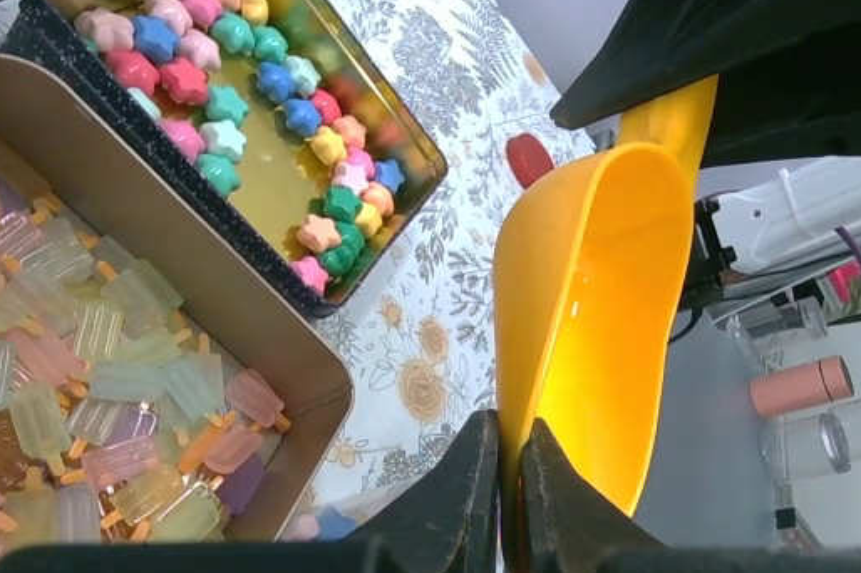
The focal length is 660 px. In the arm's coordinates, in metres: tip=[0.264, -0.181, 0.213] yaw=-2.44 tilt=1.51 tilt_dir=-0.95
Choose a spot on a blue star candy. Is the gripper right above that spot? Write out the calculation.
Blue star candy: pixel (154, 39)
Where the gripper would land: (139, 565)
Gap right in the picture ≈ -0.077 m, ignoring height (the point only appears right of the landing spot because of the viewpoint)
Gap up in the picture ≈ 0.233 m
Picture right, in the arm's axes = (cos(yaw), sin(yaw)) = (cos(-2.44), sin(-2.44)) = (-0.764, -0.645)
Picture up, in the arm's axes = (-sin(yaw), cos(yaw)) = (0.645, -0.764)
Move = gap right × picture right + gap up × picture up = -0.077 × (-0.764, -0.645) + 0.233 × (0.645, -0.764) = (0.209, -0.128) m
Goal = tip + move = (0.264, -0.181) + (0.209, -0.128) = (0.473, -0.309) m
Length of the move = √(0.209² + (-0.128)²) = 0.245 m
Lined up (within 0.02 m)? 0.245 ≥ 0.02, so no
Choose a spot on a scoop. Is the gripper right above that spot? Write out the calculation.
Scoop: pixel (568, 240)
Where the gripper would land: (139, 565)
Gap right in the picture ≈ -0.014 m, ignoring height (the point only appears right of the landing spot because of the viewpoint)
Gap up in the picture ≈ 0.031 m
Picture right, in the arm's axes = (cos(yaw), sin(yaw)) = (cos(-2.44), sin(-2.44)) = (-0.764, -0.645)
Picture up, in the arm's axes = (-sin(yaw), cos(yaw)) = (0.645, -0.764)
Move = gap right × picture right + gap up × picture up = -0.014 × (-0.764, -0.645) + 0.031 × (0.645, -0.764) = (0.031, -0.015) m
Goal = tip + move = (0.264, -0.181) + (0.031, -0.015) = (0.295, -0.196) m
Length of the move = √(0.031² + (-0.015)²) = 0.034 m
Lined up (within 0.02 m)? 0.034 ≥ 0.02, so no
